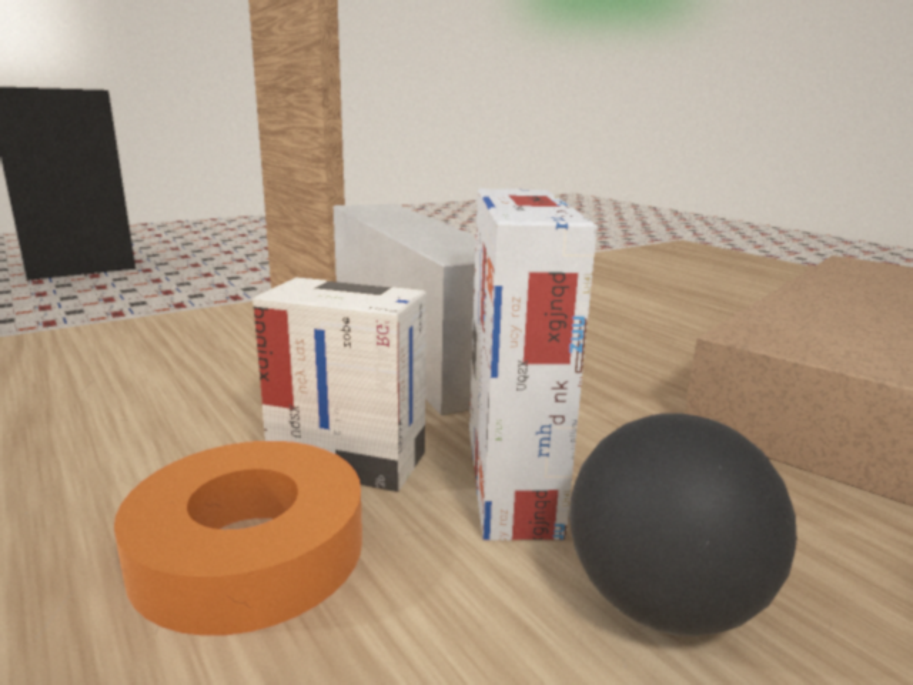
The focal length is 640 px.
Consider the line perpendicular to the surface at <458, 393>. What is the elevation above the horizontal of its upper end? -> 0 deg.
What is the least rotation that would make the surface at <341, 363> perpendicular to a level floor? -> 0 deg.
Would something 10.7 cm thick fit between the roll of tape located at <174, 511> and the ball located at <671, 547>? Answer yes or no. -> No.
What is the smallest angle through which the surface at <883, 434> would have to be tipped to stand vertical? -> 0 deg.
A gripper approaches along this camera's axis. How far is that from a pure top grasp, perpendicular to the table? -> 70 deg.
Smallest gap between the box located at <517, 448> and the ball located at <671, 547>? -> 0.7 cm.
